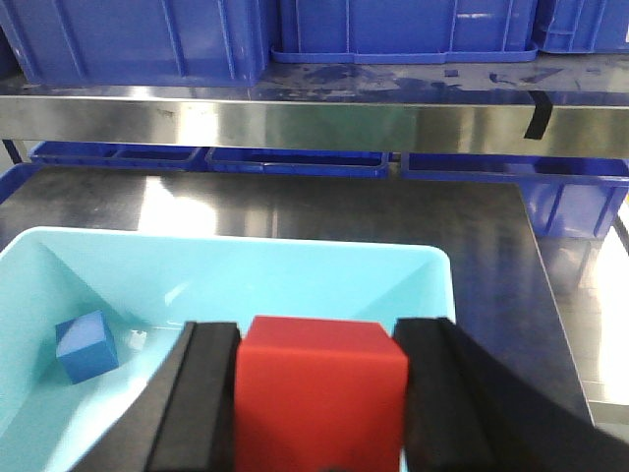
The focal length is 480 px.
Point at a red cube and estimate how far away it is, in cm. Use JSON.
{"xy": [321, 383], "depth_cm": 9.3}
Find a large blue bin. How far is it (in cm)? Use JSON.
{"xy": [203, 43], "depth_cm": 57.9}
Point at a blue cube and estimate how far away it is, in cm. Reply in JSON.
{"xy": [85, 348], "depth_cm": 36.1}
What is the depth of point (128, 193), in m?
0.592
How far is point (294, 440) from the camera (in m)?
0.094
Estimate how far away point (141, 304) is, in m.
0.404
